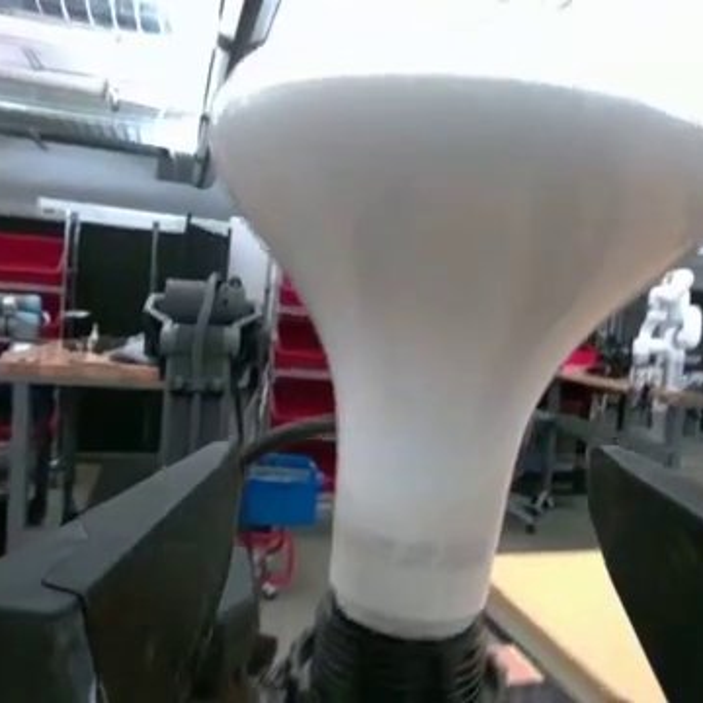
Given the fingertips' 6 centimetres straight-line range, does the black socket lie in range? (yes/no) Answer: Yes
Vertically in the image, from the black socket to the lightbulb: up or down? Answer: Up
